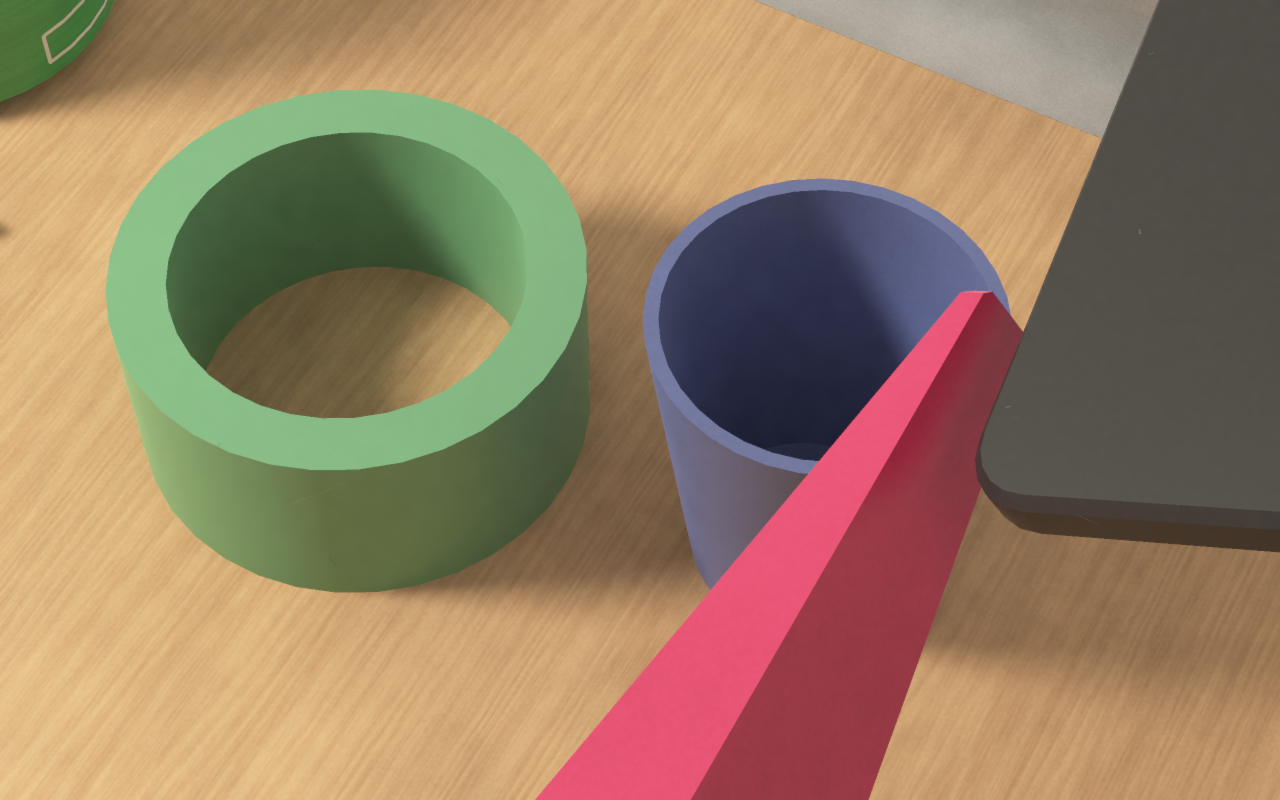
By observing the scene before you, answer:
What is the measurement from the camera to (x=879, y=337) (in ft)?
1.736

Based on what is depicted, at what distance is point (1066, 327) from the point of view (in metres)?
0.315

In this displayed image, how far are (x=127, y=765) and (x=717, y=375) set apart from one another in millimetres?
146

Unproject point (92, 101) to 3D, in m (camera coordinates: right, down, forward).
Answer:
(-0.135, -0.073, 0.621)

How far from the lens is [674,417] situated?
1.576 feet

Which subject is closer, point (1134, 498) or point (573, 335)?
point (1134, 498)

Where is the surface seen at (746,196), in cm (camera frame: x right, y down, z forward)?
(2.1, -4.1, 50.3)

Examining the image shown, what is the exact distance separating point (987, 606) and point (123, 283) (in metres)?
0.195

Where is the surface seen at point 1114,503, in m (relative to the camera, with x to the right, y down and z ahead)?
(0.055, 0.012, 0.294)

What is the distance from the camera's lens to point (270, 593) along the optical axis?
0.542m

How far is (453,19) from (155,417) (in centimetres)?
16.5

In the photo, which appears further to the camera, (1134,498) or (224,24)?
(224,24)

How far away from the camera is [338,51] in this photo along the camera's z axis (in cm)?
63.1

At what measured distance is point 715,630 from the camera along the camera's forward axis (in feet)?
1.001

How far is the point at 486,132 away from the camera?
553mm

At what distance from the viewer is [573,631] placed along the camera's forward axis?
0.537 m

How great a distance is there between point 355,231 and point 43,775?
0.472ft

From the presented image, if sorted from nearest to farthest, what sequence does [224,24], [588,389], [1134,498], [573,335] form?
[1134,498]
[573,335]
[588,389]
[224,24]

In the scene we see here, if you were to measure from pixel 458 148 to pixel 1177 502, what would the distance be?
288mm

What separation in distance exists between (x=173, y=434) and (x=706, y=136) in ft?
0.545

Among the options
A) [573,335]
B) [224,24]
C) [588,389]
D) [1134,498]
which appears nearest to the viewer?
[1134,498]

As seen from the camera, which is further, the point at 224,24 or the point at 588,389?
the point at 224,24

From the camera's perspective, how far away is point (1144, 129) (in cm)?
32.8
